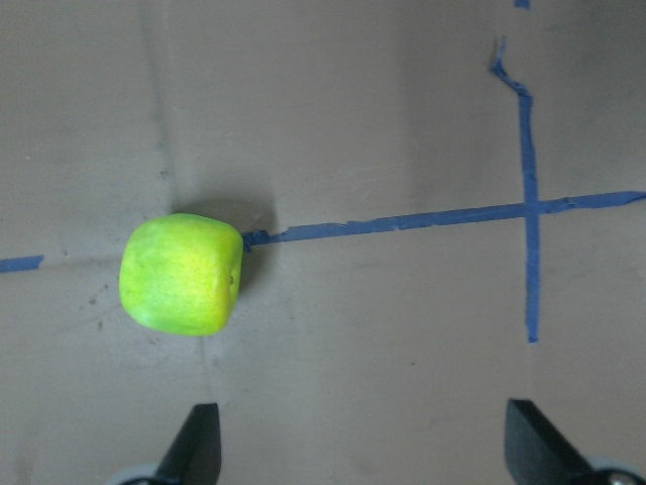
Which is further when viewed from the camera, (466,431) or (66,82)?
(466,431)

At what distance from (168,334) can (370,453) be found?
184 mm

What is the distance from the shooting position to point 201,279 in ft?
0.895

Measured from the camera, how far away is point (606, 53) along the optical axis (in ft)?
1.024

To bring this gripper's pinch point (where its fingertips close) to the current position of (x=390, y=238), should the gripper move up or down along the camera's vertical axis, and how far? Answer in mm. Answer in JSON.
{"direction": "up", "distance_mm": 60}

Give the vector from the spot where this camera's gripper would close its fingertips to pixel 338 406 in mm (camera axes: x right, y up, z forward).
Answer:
(-3, -70, 203)

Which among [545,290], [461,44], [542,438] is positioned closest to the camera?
[542,438]

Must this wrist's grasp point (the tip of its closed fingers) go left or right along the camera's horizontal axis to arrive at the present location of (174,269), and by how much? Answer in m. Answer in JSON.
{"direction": "left", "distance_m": 0.101}

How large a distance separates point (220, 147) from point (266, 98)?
0.047 metres

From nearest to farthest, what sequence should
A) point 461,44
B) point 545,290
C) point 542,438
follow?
point 542,438 → point 461,44 → point 545,290

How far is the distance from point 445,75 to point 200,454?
27.9 centimetres

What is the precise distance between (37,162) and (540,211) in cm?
35.9

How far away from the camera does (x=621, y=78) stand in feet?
1.034

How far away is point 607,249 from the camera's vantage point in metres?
0.337

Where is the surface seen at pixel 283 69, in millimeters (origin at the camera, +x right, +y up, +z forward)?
(-31, 115, 316)

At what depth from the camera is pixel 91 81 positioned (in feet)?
1.046

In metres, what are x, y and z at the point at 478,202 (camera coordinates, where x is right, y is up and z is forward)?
(0.106, 0.026, 0.332)

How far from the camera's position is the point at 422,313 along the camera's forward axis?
348 millimetres

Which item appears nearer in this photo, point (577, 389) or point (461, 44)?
point (461, 44)

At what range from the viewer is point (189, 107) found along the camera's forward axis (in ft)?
1.055

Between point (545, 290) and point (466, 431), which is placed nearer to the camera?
point (545, 290)

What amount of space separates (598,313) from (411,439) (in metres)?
0.171

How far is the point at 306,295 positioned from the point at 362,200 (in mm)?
82

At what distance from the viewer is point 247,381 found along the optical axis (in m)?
0.360

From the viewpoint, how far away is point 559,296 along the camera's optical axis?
34.4 centimetres

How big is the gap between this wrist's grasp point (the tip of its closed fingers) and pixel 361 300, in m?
0.188

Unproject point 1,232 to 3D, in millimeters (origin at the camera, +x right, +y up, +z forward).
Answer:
(-240, 5, 339)
